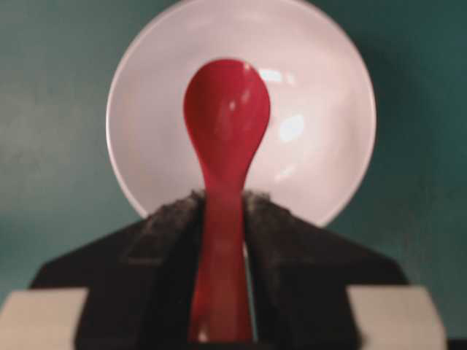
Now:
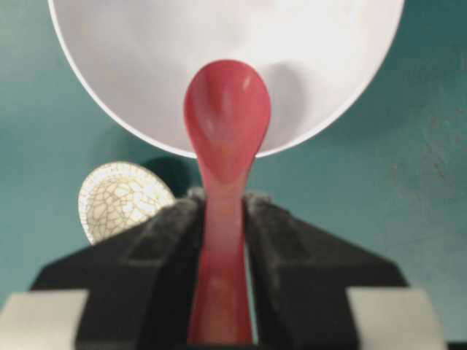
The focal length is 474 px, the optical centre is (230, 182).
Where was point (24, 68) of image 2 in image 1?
[66, 187]
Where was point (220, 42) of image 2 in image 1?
hidden
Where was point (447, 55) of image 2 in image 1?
[405, 199]
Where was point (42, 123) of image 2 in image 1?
[71, 233]
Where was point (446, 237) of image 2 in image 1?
out of view
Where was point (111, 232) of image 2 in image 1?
hidden
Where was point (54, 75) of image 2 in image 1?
[90, 194]
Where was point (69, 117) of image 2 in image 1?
[95, 230]
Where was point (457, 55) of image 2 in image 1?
[413, 200]
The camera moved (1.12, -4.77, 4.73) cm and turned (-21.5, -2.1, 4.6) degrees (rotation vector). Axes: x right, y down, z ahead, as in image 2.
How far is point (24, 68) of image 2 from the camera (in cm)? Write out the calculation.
Same point in image 1: (66, 187)
Lens distortion: small
Without the rotation = (66, 187) rotated by (21.5, 2.1, -4.6) degrees = (69, 16)
Parallax in y = 16 - 68 = -52 px
Pixels from centre = 16 - 182 = -166 px
Depth = (focal length * move down - pixels from centre * move ahead) / parallax = (474 * (-4.77) - (-166) * 4.73) / (-52) = (-2260.98 - (-785.18)) / (-52) = -1475.8 / (-52) = 28.4 cm
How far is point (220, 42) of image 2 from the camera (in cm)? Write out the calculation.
Same point in image 1: hidden, so can't triangulate
Depth ≈ 24.9 cm
